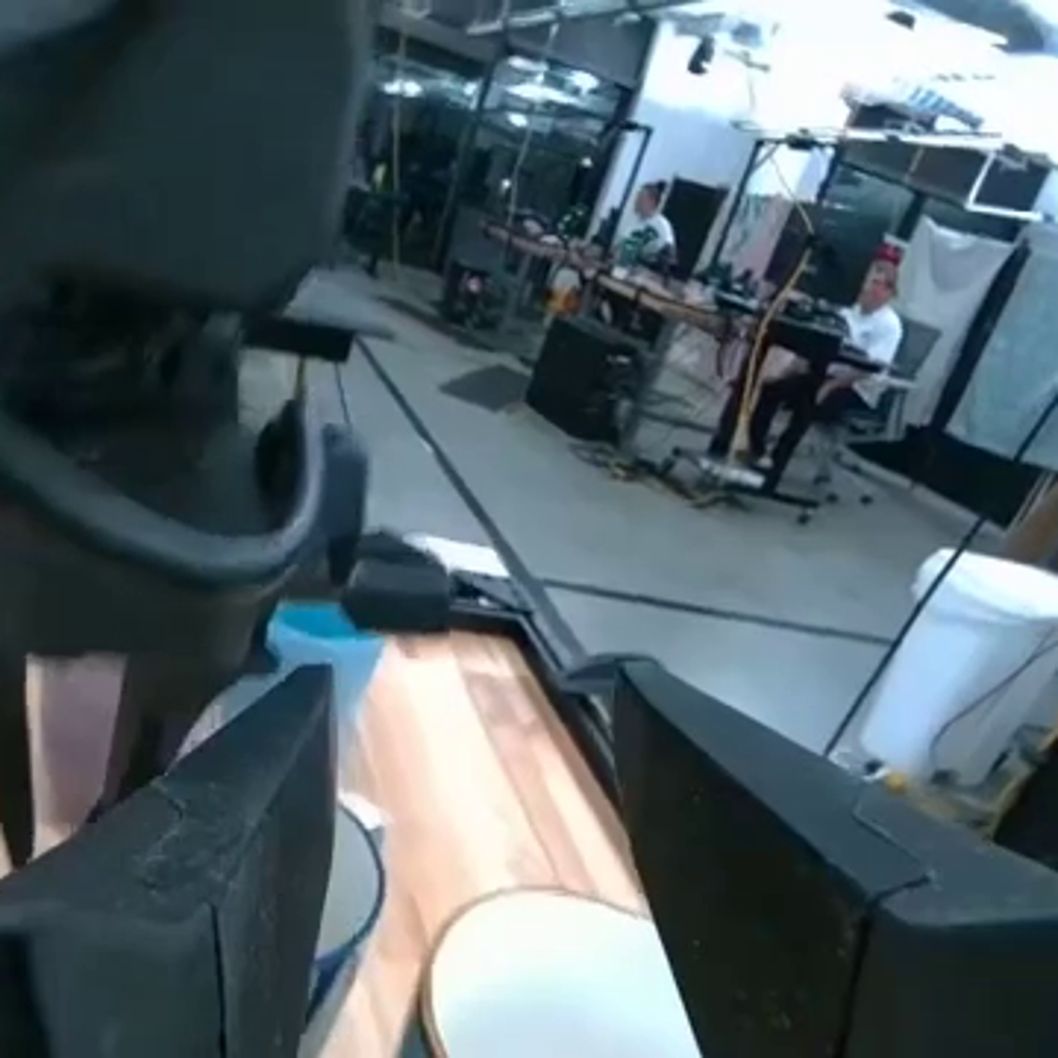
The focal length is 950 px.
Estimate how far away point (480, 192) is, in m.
5.53
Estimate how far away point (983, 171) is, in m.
4.87
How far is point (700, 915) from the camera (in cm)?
8.4
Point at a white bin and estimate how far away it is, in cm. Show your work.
Pixel: (1006, 618)
Opposite edges: (902, 775), (1042, 572)
Span in the image = √((1042 - 902)² + (775 - 572)²) = 247 px
Actual span ≈ 67.2 cm
Depth = focal length × actual span / span in the image = 950 × 67.2 / 247 = 258.5 cm
